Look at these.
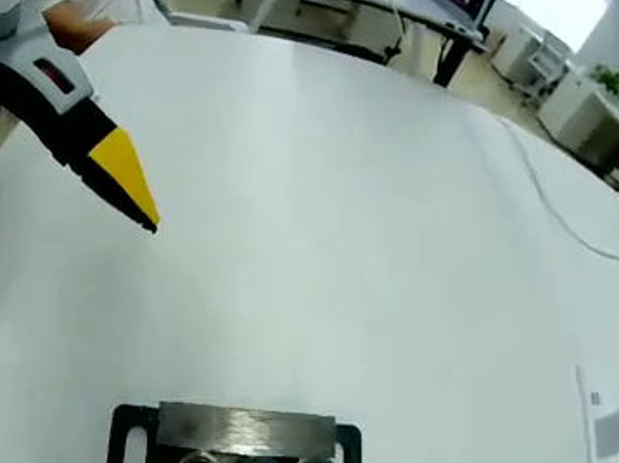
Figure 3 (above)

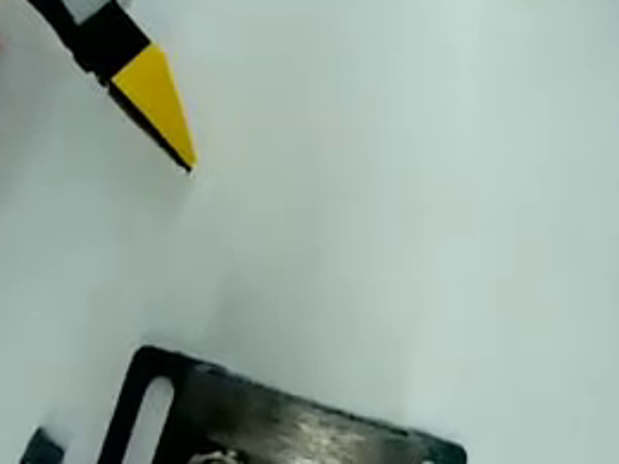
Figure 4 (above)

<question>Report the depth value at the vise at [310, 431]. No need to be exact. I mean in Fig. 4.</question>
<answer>Approx. 6in.</answer>
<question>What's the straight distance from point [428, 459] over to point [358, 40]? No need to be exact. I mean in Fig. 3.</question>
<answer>Approx. 114in.</answer>
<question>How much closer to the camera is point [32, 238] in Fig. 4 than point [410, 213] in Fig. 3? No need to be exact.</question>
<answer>5in.</answer>
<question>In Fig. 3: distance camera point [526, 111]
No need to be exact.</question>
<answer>Approx. 132in.</answer>
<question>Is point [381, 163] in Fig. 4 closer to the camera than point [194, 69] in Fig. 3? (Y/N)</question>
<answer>Y.</answer>
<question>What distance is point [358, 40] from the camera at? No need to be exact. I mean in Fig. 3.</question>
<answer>Approx. 101in.</answer>
